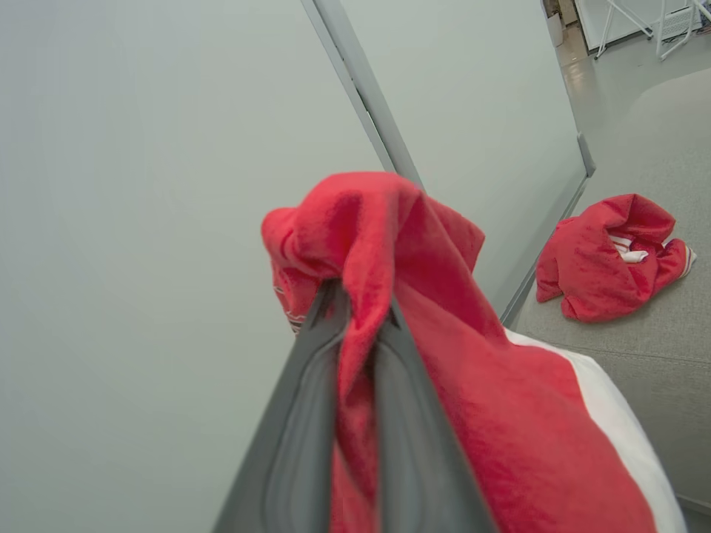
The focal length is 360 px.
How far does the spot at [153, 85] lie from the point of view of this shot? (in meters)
Around 0.407 m

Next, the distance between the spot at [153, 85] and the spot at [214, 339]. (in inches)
Around 12.8 in

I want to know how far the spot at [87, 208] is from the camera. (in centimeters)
Around 37.0 cm

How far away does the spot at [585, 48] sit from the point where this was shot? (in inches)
Around 146.5 in

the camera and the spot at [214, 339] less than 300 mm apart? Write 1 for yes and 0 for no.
0

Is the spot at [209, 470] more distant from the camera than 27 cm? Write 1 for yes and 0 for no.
1

